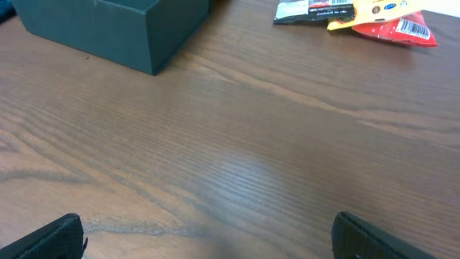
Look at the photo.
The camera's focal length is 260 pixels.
Compared with the fingertips, the red snack packet near (406, 31) sits off to the side by 28.1 centimeters right.
Aiming the tool tip at the yellow packet near (377, 9) without moving forward requires 24.7 centimeters right and 8.8 centimeters up.
In the gripper's frame, the Oreo packet near (330, 9) sits relative to its pointing line, up or down, at 8.8 centimeters up.
Looking down the gripper's axis, the fingertips are behind the red snack packet near (406, 31) by 31.7 centimeters.
The along-axis distance from the fingertips to the yellow packet near (377, 9) works out to 33.8 centimeters.
The Oreo packet near (330, 9) lies to the gripper's right.
